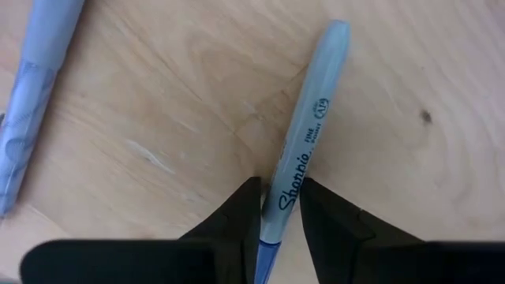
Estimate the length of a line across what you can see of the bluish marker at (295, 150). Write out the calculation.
True size ≈ 1.0 cm
Edge pixels: (283, 147), (311, 156)
Apparent size = √((311 − 283)² + (156 − 147)²) = 29 px
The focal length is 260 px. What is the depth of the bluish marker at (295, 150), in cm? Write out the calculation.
Distance from the camera = focal length × true size / apparent size = 260 × 1.0 / 29 = 9.0 cm
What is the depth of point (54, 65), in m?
0.09
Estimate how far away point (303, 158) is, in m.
0.09
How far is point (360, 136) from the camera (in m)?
0.10
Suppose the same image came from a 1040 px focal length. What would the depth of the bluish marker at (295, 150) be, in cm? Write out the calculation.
Distance from the camera = focal length × true size / apparent size = 1040 × 1.0 / 29 = 35.9 cm
